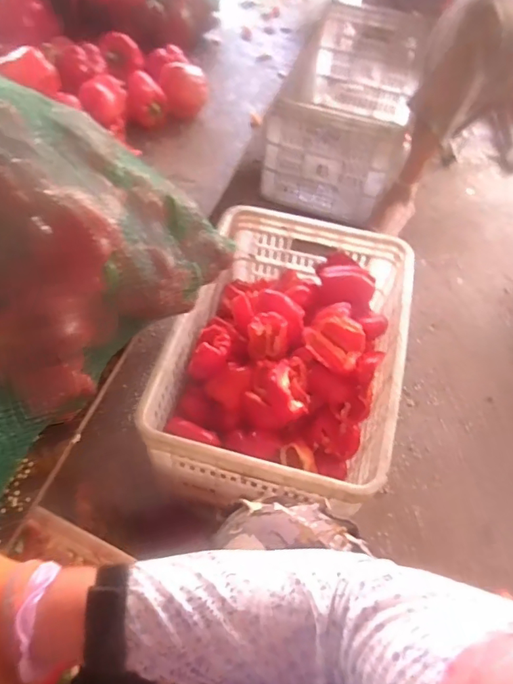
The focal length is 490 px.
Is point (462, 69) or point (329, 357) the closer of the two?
point (329, 357)

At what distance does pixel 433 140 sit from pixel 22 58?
0.866m

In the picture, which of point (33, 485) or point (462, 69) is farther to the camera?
point (462, 69)

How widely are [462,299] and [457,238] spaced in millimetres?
202

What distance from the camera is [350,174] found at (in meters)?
1.301

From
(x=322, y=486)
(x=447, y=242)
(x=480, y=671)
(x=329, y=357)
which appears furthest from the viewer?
(x=447, y=242)

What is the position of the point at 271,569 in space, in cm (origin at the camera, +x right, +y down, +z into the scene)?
(1.0, 15.7, 31.7)

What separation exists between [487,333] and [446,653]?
1134 mm

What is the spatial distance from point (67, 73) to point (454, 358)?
3.326 feet

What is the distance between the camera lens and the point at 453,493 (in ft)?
3.094

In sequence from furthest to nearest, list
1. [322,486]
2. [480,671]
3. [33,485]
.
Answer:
[322,486] > [33,485] > [480,671]

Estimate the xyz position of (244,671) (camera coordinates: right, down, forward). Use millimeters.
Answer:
(-8, 213, 289)

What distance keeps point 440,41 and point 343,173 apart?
12.57 inches

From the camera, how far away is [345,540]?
39.4 centimetres

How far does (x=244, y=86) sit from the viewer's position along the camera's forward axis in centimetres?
107.1

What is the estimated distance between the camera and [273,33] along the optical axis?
3.961ft

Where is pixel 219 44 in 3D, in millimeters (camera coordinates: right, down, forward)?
(-88, -650, 1177)

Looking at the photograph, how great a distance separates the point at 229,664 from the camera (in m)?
0.287

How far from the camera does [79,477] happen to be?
82.3cm

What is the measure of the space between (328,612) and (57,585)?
174mm

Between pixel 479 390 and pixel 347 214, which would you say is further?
pixel 347 214

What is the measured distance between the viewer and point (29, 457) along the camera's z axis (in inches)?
21.47

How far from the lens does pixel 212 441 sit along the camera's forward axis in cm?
79.2
